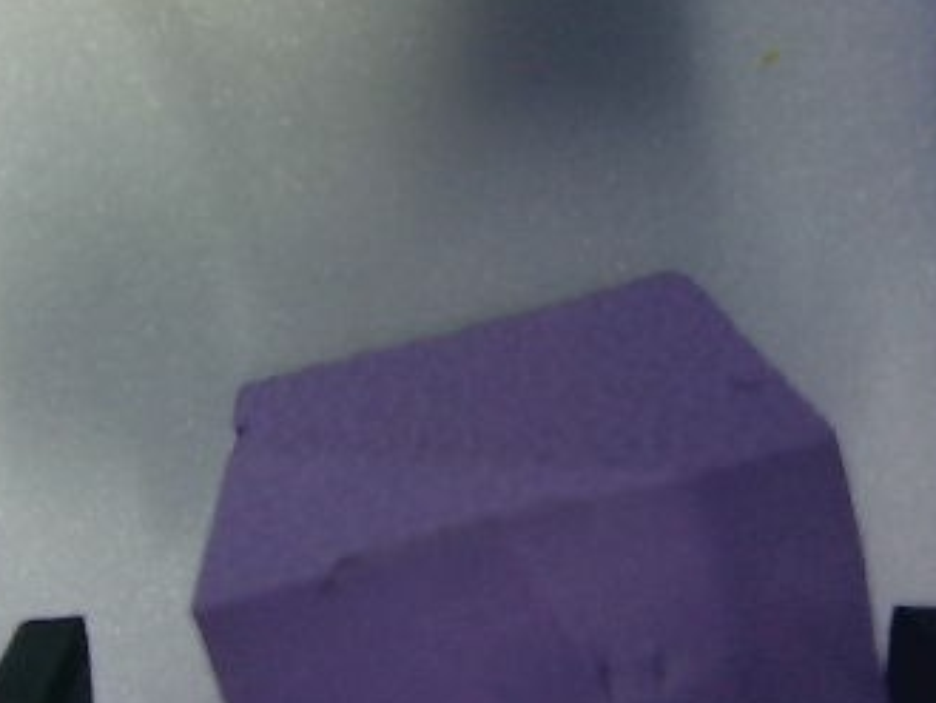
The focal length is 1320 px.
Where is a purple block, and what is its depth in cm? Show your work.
Position in the image: (541, 570)
Opposite edges: (215, 665), (859, 551)
Span in pixels = sqrt((859 - 215)^2 + (665 - 551)^2) = 654 px
Actual span ≈ 6.4 cm
Distance = focal length * actual span / span in pixels = 1320 * 6.4 / 654 = 12.9 cm
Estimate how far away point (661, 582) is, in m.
0.128
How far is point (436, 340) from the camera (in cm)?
17.1
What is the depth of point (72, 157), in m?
0.166
